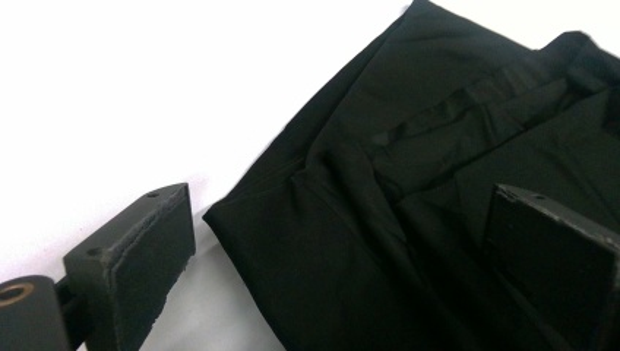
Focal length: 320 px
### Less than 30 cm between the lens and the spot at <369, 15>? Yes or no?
yes

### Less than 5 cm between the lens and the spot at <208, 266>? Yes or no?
no

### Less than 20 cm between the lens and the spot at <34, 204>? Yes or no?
yes

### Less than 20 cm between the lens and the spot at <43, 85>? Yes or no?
yes

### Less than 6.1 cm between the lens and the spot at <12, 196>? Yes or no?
no

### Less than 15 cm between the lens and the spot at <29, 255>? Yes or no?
yes

